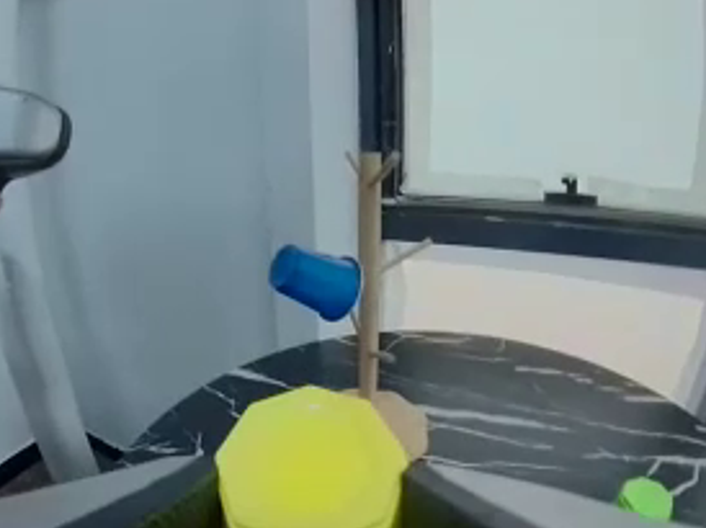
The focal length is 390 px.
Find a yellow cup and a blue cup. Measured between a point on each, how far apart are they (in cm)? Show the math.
Yellow cup: at (313, 464), depth ≈ 10.1 cm
Blue cup: at (318, 282), depth ≈ 37.4 cm
Offset across the image ≈ 4.0 cm
Depth offset = 37.4 − 10.1 = 27.3 cm
Distance = √(offset across the image² + depth offset²) = √(4.0² + 27.3²) = 27.6 cm
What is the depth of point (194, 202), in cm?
76.6
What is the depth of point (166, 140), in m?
0.750
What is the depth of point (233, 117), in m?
0.675
